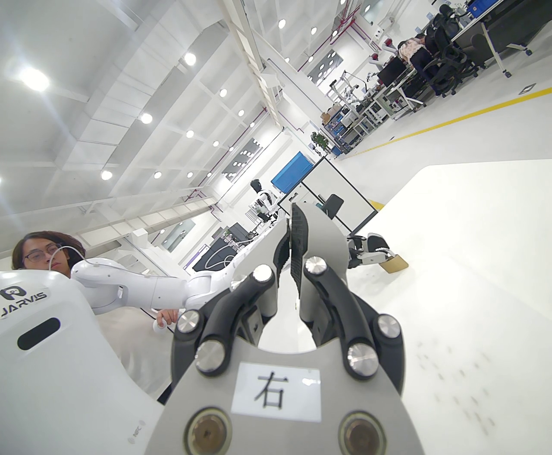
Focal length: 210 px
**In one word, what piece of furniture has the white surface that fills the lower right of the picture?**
Table

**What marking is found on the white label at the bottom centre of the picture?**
The label bears the black Chinese character 右.

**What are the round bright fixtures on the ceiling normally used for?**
Lighting the room

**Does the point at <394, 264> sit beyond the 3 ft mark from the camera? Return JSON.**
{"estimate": false}

